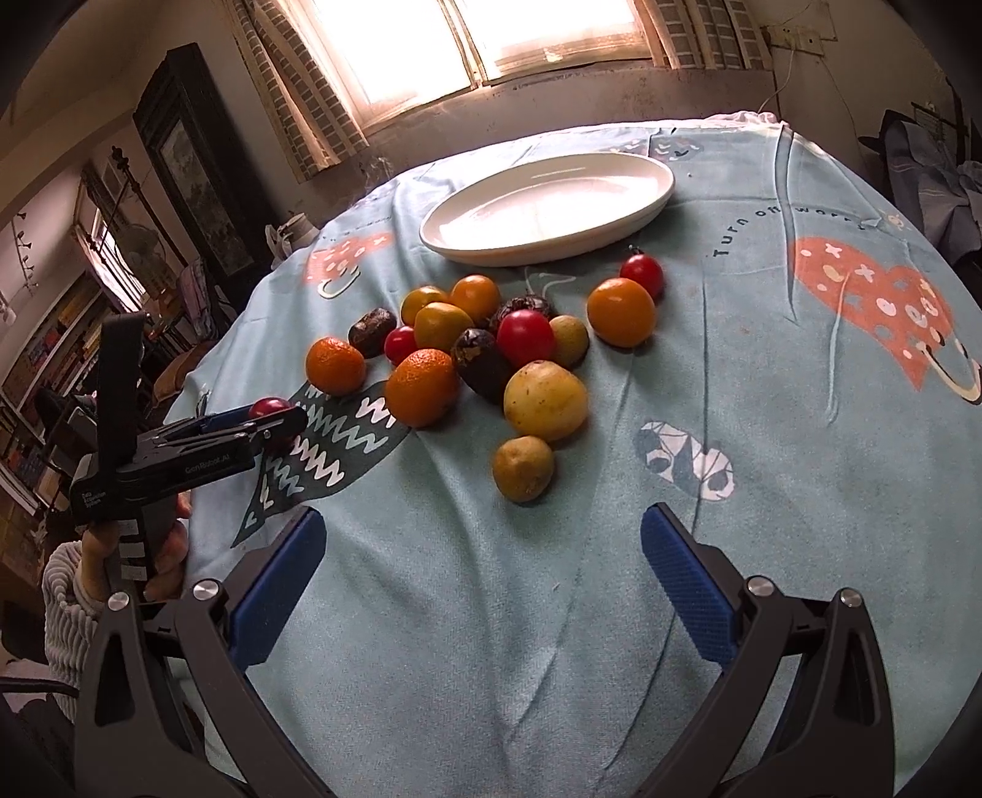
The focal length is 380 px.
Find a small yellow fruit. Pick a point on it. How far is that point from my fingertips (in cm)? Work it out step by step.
Where the fingertips would meet: pixel (489, 504), depth ≈ 12.9 cm
Small yellow fruit: pixel (523, 467), depth ≈ 15.2 cm
Ahead = object depth - fingertip depth = 15.2 - 12.9 = 2.3 cm
Right of the fingertips ≈ 1.4 cm
Down from the fingertips ≈ -0.9 cm
Straight-line distance = √(ahead² + right² + down²) = √(2.3² + 1.4² + (-0.9)²) = 2.8 cm
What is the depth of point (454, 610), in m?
0.134
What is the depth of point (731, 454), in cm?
13.3
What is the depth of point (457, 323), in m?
0.229
